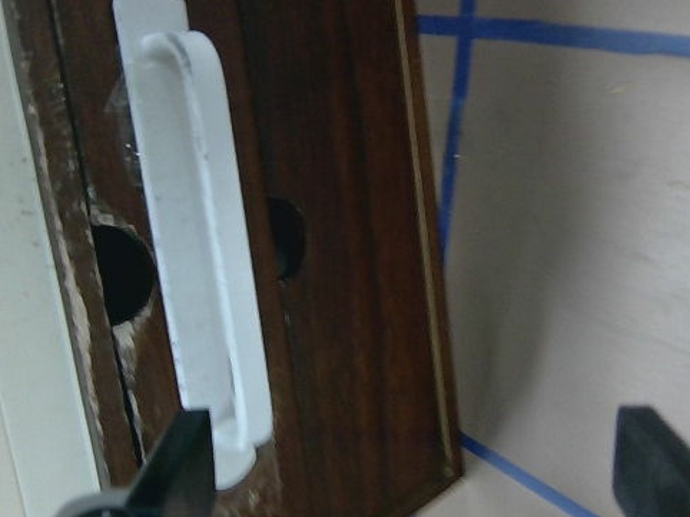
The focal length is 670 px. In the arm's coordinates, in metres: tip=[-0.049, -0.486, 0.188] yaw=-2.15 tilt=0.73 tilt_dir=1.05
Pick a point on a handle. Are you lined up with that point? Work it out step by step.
Handle: pixel (172, 68)
Going straight down, the gripper lands at: (680, 260)
Offset right in the picture ≈ -0.141 m
Offset up in the picture ≈ 0.084 m
Picture right, in the arm's axes = (cos(yaw), sin(yaw)) = (cos(-2.15), sin(-2.15)) = (-0.547, -0.837)
Picture up, in the arm's axes = (-sin(yaw), cos(yaw)) = (0.837, -0.547)
Move = offset right × picture right + offset up × picture up = -0.141 × (-0.547, -0.837) + 0.084 × (0.837, -0.547) = (0.147, 0.072) m
Goal = tip + move = (-0.049, -0.486) + (0.147, 0.072) = (0.098, -0.414) m
Length of the move = √(0.147² + 0.072²) = 0.164 m
Lined up (within 0.02 m)? 0.164 ≥ 0.02, so no
